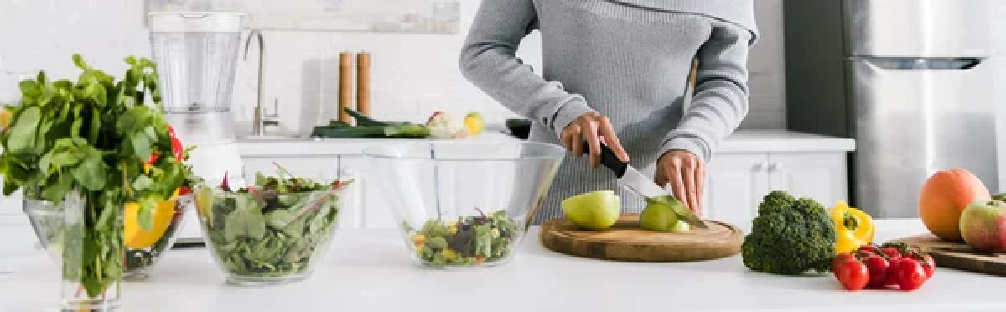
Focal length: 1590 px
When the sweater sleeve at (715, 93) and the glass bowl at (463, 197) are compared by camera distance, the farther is the sweater sleeve.
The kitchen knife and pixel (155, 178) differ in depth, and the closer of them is pixel (155, 178).
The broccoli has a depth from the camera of 2.11 m.
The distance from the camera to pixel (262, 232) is 1.98 m.
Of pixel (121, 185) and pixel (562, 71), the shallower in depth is pixel (121, 185).
